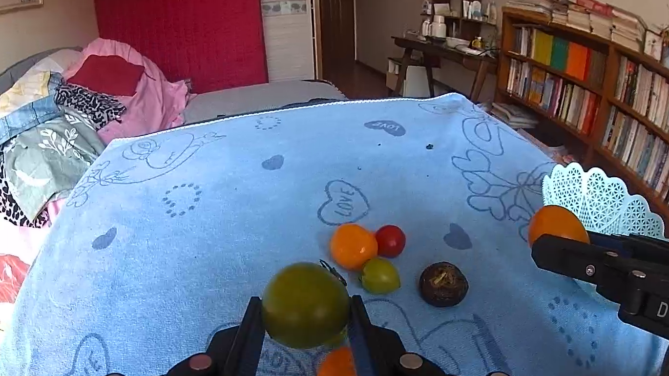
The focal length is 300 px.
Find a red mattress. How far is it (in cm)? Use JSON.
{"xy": [185, 6], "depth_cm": 218.8}
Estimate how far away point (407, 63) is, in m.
2.420
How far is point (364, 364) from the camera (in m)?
0.084
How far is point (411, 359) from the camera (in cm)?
7.5
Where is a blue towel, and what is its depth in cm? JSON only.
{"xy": [179, 226], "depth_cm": 30.0}
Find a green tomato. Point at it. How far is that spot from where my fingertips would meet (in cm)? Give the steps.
Where the fingertips would meet: pixel (305, 306), depth: about 13.1 cm
Green tomato: pixel (304, 301), depth: about 10.5 cm
Ahead = object depth - fingertip depth = 10.5 - 13.1 = -2.6 cm
Right of the fingertips: about 0.0 cm
Down from the fingertips: about -0.9 cm
Straight-line distance = sqrt(ahead^2 + right^2 + down^2) = sqrt((-2.6)^2 + 0.0^2 + (-0.9)^2) = 2.8 cm
